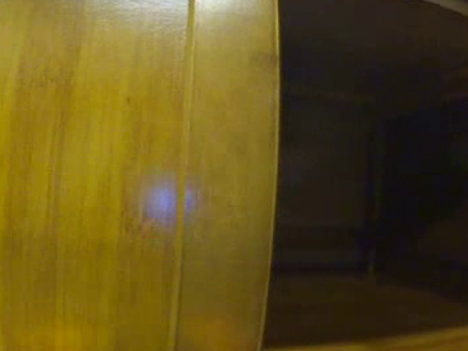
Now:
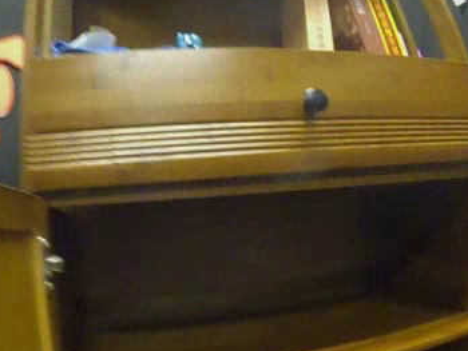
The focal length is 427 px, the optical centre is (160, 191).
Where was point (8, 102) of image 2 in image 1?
out of view
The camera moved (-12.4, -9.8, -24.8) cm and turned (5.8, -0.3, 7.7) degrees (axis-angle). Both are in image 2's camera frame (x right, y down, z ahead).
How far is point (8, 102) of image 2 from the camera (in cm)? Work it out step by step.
Same point in image 1: out of view, so can't triangulate
Estimated depth: about 90.6 cm
